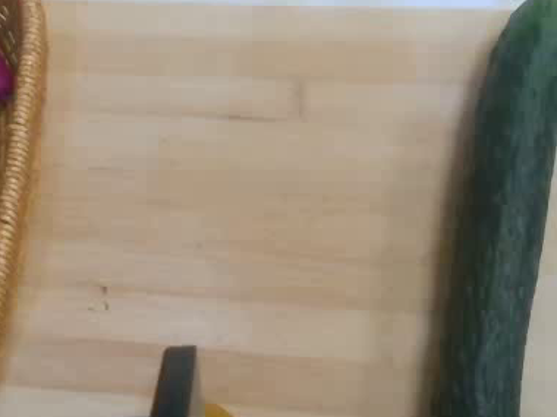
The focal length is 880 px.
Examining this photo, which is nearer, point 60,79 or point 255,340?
point 255,340

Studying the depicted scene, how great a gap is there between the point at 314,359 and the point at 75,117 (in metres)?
0.176

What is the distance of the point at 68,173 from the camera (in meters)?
0.441

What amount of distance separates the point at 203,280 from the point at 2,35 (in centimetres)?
16.9

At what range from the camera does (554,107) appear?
41.5cm

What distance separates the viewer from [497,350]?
370mm

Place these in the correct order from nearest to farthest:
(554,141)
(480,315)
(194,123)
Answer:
(480,315), (554,141), (194,123)

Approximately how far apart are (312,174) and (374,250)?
0.049 m

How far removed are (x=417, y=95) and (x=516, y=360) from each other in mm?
146

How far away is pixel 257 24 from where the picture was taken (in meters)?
0.474

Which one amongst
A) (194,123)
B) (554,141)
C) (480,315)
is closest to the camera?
(480,315)

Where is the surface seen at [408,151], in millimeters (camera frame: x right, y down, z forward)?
(63, -28, 439)

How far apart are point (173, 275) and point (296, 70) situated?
0.127 metres

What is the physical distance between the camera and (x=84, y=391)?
396 millimetres

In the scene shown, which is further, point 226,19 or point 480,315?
point 226,19

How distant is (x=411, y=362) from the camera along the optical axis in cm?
39.6

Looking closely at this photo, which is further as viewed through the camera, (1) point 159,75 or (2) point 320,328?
(1) point 159,75

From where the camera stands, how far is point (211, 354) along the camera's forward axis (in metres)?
0.401

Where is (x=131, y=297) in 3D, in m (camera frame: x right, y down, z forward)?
(-0.069, 0.042, 0.413)

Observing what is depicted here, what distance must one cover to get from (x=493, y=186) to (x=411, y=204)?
43 millimetres

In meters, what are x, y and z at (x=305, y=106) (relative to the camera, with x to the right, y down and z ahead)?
(0.014, -0.052, 0.452)

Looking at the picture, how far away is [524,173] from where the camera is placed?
0.398 metres

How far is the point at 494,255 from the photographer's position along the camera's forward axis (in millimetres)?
385
